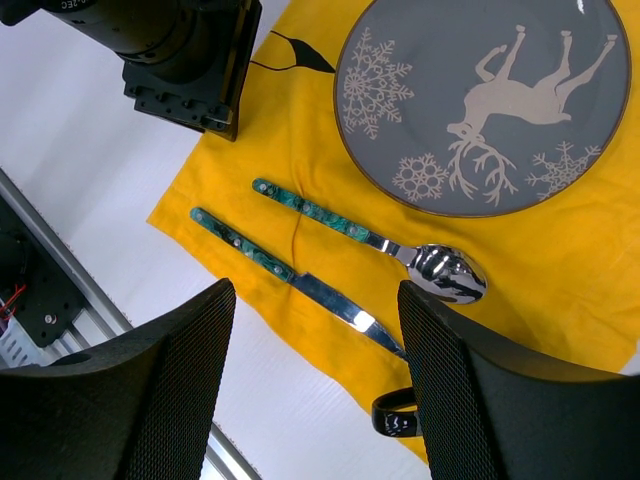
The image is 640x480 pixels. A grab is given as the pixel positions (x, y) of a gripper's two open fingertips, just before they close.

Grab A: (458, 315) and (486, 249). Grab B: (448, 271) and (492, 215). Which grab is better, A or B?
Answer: A

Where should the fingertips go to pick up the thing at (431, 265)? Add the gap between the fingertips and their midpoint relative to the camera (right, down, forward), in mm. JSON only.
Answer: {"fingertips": [[440, 303], [469, 245]], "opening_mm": 50, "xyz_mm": [102, 27, 299]}

